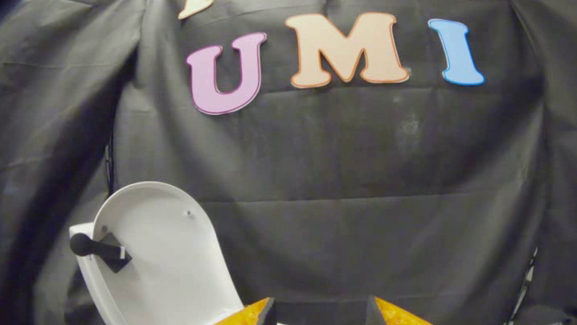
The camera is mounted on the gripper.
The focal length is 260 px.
How much distance separates the camera from the spot at (x=240, y=63)? No need to be exact.
~814 mm.
How much distance separates the camera from the spot at (x=321, y=213)? No need to be exact.
~756 mm.
How much distance separates the camera from the spot at (x=496, y=255)? No need to be exact.
~603 mm.
